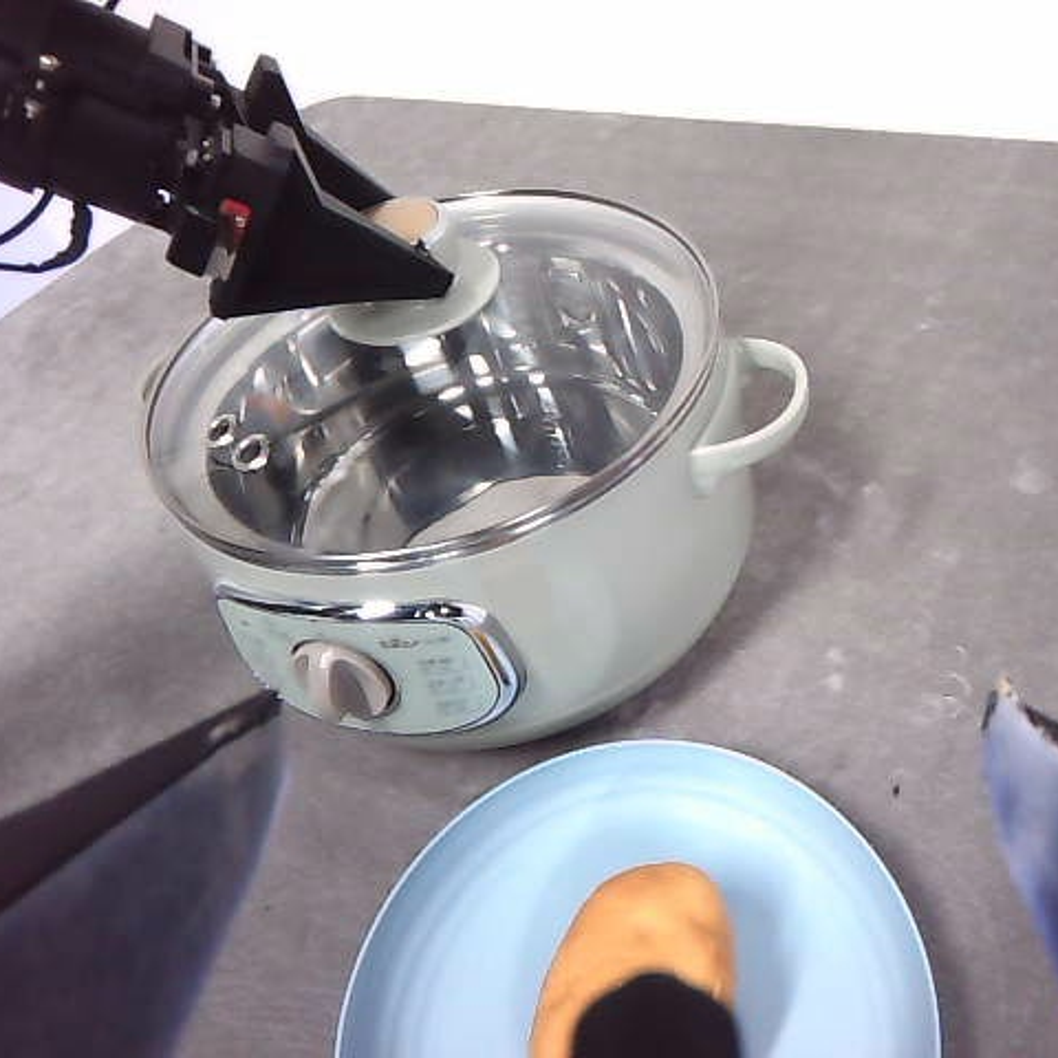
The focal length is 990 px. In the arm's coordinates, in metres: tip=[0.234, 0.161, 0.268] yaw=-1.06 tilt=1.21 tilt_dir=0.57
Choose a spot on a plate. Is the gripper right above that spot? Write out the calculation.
Plate: pixel (843, 929)
Spot straight below the gripper: below the image
Gap right in the image ≈ 0.044 m
Gap up in the image ≈ 0.084 m
Image right, in the arm's axes = (cos(yaw), sin(yaw)) = (cos(-1.06), sin(-1.06)) = (0.489, -0.872)
Image up, in the arm's axes = (-sin(yaw), cos(yaw)) = (0.872, 0.489)
Move = gap right × image right + gap up × image up = 0.044 × (0.489, -0.872) + 0.084 × (0.872, 0.489) = (0.095, 0.003) m
Target = tip + move = (0.234, 0.161) + (0.095, 0.003) = (0.329, 0.164) m
Distance to move = √(0.095² + 0.003²) = 0.095 m
Lined up (within 0.02 m)? 0.095 ≥ 0.02, so no
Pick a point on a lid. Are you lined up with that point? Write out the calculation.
Lid: pixel (558, 355)
Spot straight below the gripper: below the image
Gap right in the image ≈ -0.062 m
Gap up in the image ≈ 0.348 m
Image right, in the arm's axes = (cos(yaw), sin(yaw)) = (cos(-1.06), sin(-1.06)) = (0.489, -0.872)
Image up, in the arm's axes = (-sin(yaw), cos(yaw)) = (0.872, 0.489)
Move = gap right × image right + gap up × image up = -0.062 × (0.489, -0.872) + 0.348 × (0.872, 0.489) = (0.273, 0.224) m
Target = tip + move = (0.234, 0.161) + (0.273, 0.224) = (0.507, 0.385) m
Distance to move = √(0.273² + 0.224²) = 0.353 m
Lined up (within 0.02 m)? 0.353 ≥ 0.02, so no
